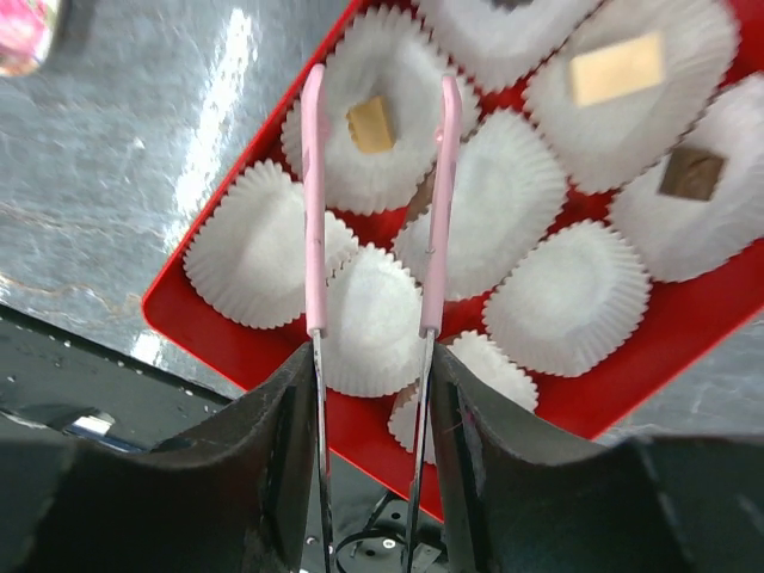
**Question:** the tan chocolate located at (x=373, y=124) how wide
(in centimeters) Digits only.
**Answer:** 1.8

